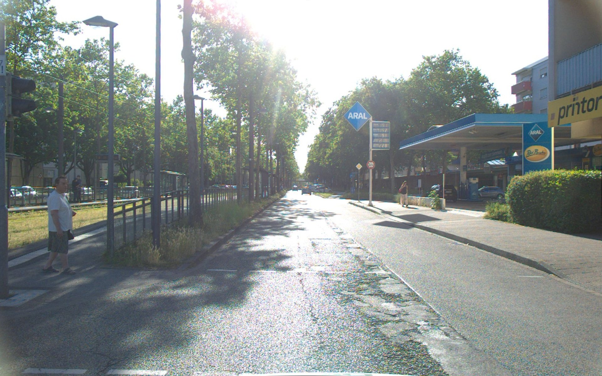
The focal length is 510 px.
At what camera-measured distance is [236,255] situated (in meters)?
11.0

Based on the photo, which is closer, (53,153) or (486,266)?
(486,266)

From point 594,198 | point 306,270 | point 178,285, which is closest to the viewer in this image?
point 178,285

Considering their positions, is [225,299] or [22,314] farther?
[225,299]

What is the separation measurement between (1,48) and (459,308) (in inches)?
264

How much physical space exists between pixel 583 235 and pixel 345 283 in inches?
380

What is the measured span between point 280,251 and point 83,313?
6.04 metres

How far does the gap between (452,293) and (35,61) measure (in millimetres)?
26634

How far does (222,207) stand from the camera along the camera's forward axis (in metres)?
19.3

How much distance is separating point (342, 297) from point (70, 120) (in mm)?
57073

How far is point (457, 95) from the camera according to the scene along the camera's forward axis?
2425 inches

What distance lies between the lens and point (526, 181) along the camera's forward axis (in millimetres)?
17934

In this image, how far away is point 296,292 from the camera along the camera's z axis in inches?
286

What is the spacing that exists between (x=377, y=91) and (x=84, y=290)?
61628 millimetres

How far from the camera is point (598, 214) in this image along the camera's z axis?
49.7 ft

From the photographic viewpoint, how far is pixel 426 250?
12.4m

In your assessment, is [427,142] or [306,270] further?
[427,142]

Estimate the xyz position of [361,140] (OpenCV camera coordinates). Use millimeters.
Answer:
(7739, -5823, 70155)

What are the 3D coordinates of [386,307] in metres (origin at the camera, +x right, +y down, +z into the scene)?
(1.03, 1.50, 6.52)

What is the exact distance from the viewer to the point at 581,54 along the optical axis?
14057 millimetres

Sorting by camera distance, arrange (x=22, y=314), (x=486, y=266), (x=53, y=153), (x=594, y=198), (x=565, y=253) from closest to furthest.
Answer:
(x=22, y=314)
(x=486, y=266)
(x=565, y=253)
(x=594, y=198)
(x=53, y=153)

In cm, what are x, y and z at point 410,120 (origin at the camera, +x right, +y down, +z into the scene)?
(1225, -722, 5912)

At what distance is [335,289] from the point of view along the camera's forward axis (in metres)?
7.54
